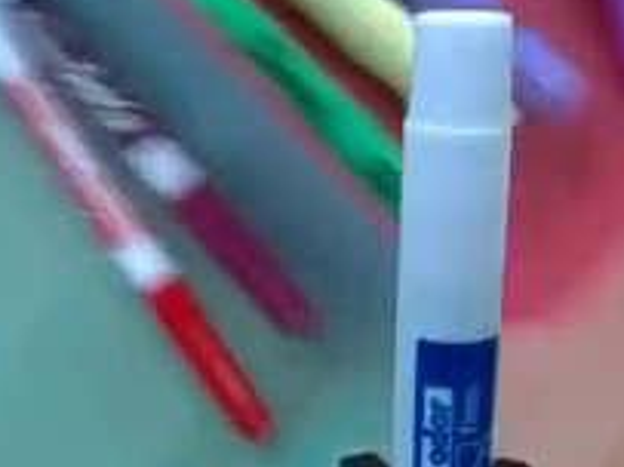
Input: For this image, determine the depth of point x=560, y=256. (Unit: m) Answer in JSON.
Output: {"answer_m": 0.270}
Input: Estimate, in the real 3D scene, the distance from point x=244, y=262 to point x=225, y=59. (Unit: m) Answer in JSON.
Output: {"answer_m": 0.050}
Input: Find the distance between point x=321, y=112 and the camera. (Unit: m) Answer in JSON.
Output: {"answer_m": 0.249}
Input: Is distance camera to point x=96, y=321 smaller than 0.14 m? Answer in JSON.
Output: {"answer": false}
